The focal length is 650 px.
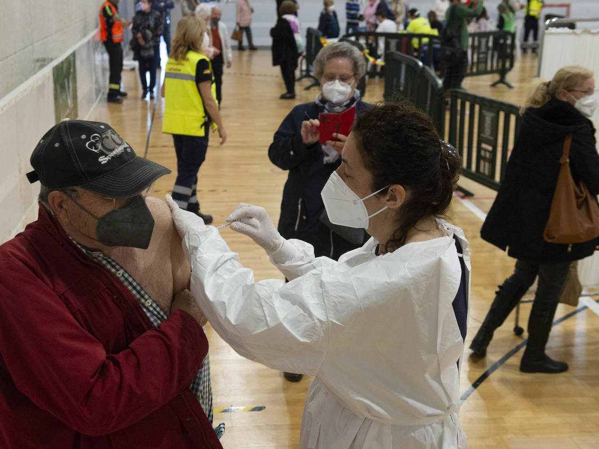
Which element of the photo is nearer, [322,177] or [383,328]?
[383,328]

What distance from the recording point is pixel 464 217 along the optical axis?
625 centimetres

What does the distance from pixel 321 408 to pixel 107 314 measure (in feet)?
2.01

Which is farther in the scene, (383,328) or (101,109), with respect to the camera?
(101,109)

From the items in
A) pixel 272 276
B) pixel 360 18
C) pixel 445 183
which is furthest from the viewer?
pixel 360 18

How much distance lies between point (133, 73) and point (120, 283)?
1517 centimetres

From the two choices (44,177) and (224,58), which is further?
(224,58)

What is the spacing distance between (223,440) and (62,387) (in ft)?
6.35

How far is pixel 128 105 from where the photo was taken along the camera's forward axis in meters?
11.4

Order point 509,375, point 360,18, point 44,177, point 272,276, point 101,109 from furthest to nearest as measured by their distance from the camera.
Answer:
point 360,18 → point 101,109 → point 272,276 → point 509,375 → point 44,177

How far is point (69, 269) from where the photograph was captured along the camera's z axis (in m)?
1.33

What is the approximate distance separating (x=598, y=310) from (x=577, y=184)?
4.68 ft

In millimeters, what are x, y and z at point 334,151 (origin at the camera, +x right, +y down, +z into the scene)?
(163, -337, 2997)

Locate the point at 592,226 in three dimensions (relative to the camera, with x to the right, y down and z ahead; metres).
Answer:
(1.51, 0.01, 3.38)

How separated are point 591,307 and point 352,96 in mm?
2554

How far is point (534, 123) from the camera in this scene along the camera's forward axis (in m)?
3.32

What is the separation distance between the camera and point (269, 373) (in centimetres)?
360

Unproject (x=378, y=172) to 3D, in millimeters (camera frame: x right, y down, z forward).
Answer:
(185, -122, 1520)

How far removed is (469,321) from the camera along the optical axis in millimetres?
4212

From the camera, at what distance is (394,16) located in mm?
17227

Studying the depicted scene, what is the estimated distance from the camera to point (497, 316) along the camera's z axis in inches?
148

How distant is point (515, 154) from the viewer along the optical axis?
11.5 ft

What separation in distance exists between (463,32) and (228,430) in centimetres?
1045
